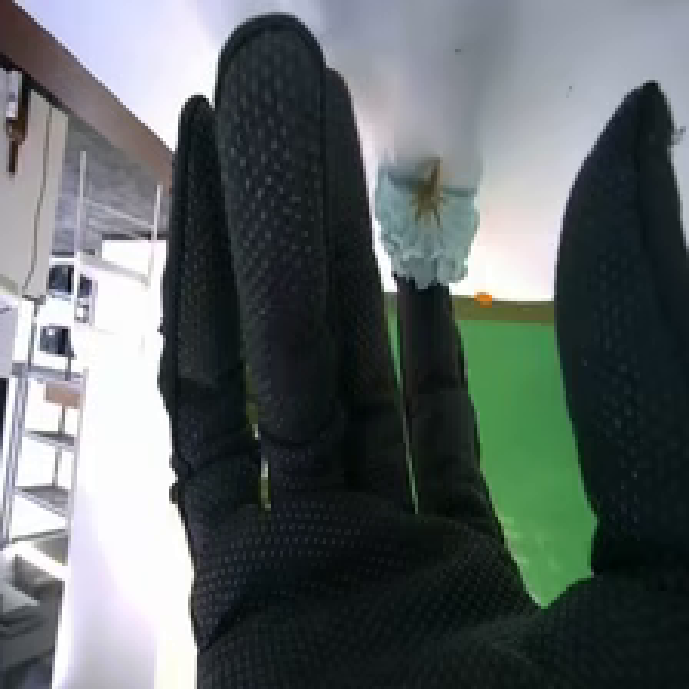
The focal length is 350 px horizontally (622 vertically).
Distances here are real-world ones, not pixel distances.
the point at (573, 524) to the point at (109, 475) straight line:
333cm
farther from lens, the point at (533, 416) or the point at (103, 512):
the point at (103, 512)
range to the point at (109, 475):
293cm
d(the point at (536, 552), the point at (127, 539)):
301cm
